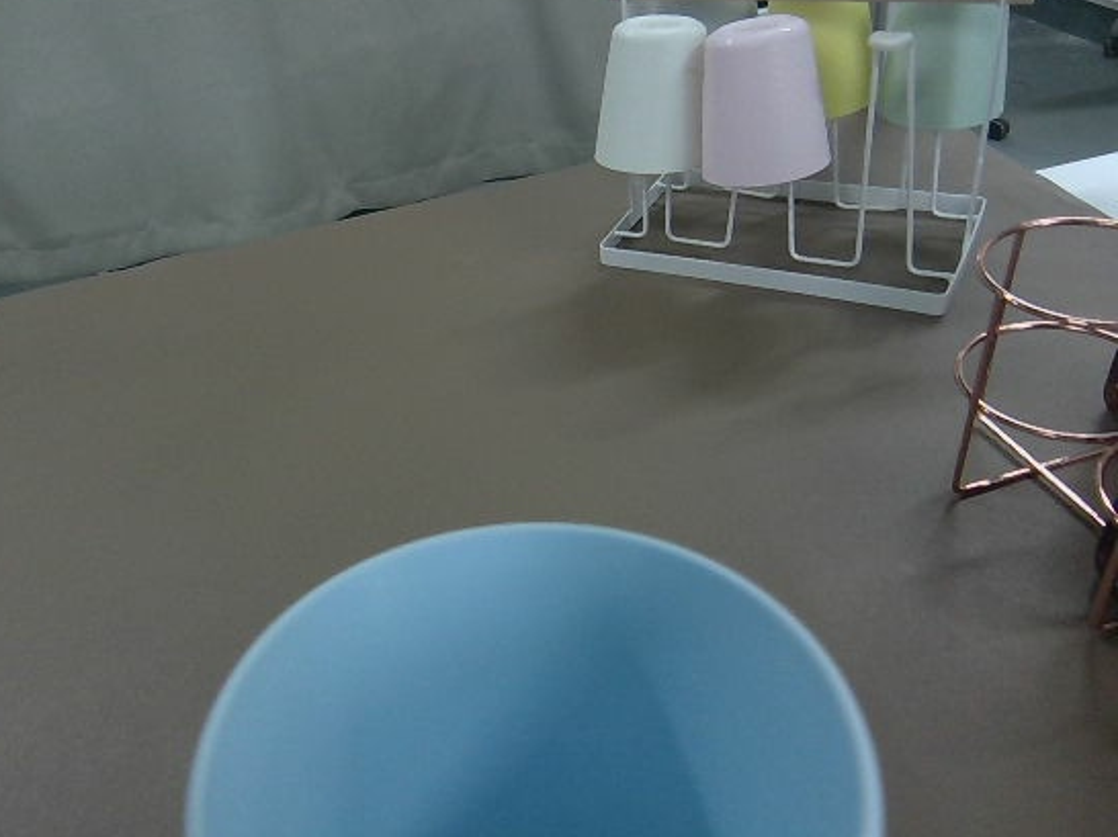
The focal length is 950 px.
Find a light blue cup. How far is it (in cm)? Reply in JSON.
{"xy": [506, 702], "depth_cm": 15.9}
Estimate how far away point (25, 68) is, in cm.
123.4
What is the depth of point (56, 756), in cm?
41.9
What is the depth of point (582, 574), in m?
0.151
